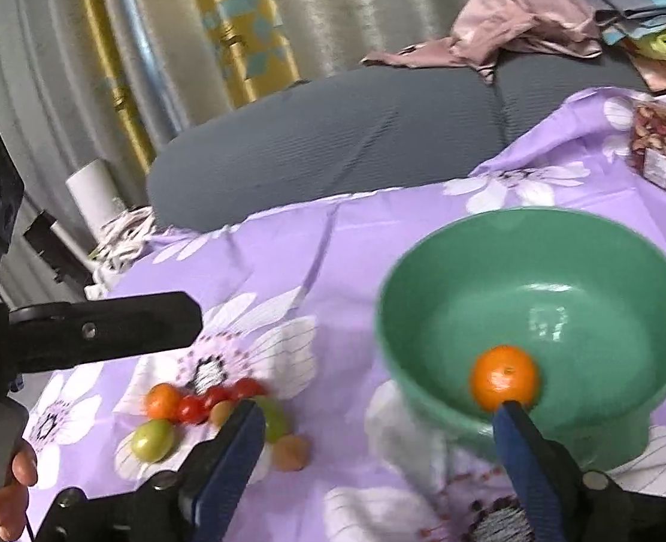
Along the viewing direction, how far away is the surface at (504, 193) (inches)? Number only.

16.5

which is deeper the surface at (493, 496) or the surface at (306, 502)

surface at (306, 502)

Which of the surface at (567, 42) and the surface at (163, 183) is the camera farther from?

surface at (163, 183)

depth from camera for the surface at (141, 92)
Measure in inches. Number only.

38.5

